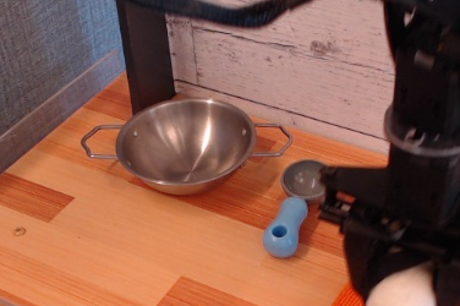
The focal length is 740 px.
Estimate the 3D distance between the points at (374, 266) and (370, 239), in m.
0.028
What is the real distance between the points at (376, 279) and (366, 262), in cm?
2.8
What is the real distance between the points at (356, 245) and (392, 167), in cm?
5.3
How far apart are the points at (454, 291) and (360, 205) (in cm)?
6.0
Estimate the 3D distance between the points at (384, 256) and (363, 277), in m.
0.022
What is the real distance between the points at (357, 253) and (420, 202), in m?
0.050
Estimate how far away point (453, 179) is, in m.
0.309
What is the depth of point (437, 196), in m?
0.315
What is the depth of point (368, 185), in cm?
34.5
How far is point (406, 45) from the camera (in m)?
0.280
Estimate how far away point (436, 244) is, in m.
0.343
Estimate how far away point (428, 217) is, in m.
0.325
